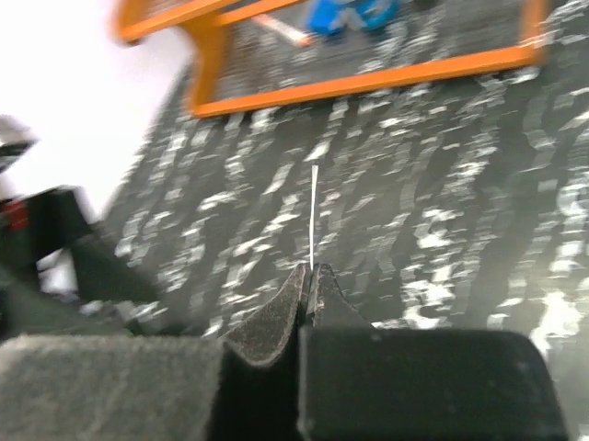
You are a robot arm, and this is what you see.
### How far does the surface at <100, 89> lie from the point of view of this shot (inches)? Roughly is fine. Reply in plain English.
The depth is 28 inches.

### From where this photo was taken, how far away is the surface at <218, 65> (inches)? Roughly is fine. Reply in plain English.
About 26 inches from the camera.

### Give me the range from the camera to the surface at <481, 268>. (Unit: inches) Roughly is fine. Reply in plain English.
About 14 inches from the camera.

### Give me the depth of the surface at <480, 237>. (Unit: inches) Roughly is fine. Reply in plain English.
It's 14 inches away.

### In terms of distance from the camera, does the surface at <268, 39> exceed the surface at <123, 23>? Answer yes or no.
yes

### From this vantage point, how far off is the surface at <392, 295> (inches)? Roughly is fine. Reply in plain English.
The camera is 16 inches from the surface at <392, 295>.

